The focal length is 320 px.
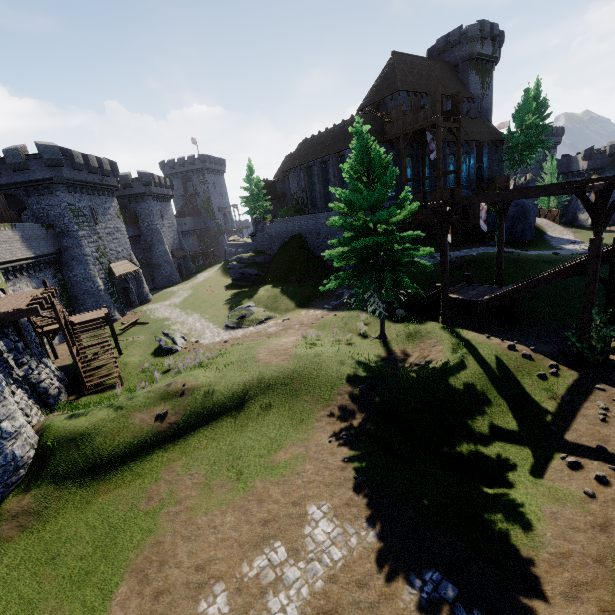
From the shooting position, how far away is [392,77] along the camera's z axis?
37.7 meters

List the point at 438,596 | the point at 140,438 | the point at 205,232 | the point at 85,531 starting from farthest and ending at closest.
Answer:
the point at 205,232
the point at 140,438
the point at 85,531
the point at 438,596

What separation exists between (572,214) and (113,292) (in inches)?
2738

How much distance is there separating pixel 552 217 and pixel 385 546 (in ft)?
197

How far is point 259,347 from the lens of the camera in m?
19.6

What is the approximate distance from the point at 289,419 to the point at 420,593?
762 centimetres

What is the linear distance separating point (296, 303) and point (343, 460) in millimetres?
19224

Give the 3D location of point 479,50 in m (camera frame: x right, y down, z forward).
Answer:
(23.08, -34.39, 42.46)

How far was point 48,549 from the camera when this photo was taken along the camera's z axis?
9.26m

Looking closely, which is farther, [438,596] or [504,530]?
[504,530]

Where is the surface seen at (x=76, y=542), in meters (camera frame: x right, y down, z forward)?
(-6.75, 6.87, 9.38)

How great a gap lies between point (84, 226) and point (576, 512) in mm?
40029

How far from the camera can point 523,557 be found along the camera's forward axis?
22.2ft

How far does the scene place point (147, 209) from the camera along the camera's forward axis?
49246 mm

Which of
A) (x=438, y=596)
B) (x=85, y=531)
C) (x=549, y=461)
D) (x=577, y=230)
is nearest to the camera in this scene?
(x=438, y=596)

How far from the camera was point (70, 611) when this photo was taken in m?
7.55

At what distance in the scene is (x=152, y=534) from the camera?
9.19 m

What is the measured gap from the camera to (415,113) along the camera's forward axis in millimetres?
28095

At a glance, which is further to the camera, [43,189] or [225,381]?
[43,189]

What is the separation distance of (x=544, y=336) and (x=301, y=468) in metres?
14.9

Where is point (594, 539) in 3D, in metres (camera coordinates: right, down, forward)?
(6.08, 4.92, 6.68)

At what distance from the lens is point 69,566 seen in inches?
343

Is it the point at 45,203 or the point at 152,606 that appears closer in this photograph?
the point at 152,606
